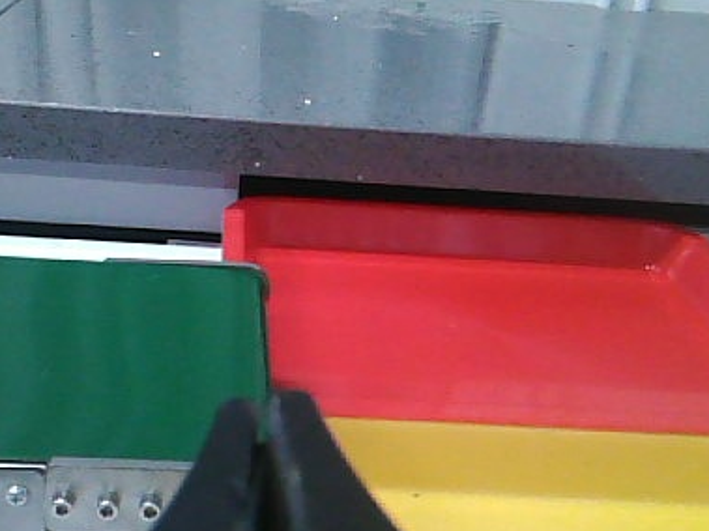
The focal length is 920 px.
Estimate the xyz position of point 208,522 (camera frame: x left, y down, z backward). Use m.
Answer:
(0.013, 0.023, -0.083)

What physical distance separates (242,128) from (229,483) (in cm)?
50.6

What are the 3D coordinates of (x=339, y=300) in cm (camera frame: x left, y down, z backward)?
(0.9, 2.1, -57.3)

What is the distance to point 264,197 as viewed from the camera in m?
0.62

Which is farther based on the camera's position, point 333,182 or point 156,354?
point 333,182

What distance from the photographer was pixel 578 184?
2.042ft

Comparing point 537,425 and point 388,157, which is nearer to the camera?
point 537,425

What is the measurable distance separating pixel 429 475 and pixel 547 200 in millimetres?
285

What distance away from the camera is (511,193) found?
2.080ft

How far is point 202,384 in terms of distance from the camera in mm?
352

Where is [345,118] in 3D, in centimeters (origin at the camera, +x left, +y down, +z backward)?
(0.6, -9.6, -60.3)

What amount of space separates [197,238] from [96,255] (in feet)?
0.23

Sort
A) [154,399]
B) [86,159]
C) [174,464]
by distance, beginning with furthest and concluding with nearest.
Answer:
[86,159], [154,399], [174,464]

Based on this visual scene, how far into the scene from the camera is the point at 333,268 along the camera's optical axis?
2.011 ft

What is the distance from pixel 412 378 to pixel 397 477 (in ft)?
0.30

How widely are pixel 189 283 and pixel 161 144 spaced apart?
18.6 centimetres

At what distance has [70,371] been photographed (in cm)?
34.8

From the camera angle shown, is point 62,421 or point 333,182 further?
point 333,182

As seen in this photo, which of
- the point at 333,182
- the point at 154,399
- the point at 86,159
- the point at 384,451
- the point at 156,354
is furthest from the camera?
the point at 333,182

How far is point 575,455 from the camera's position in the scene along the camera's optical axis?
0.42 metres

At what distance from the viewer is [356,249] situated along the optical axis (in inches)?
24.87

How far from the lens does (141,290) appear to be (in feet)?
1.35

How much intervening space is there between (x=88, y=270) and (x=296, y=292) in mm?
176
